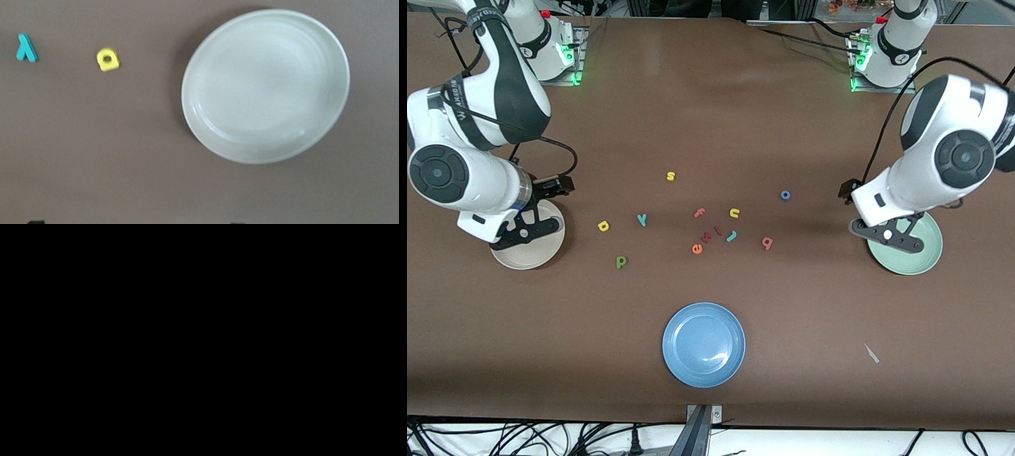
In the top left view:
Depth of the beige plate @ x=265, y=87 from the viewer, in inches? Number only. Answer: 15
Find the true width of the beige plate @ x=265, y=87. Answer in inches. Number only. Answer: 8
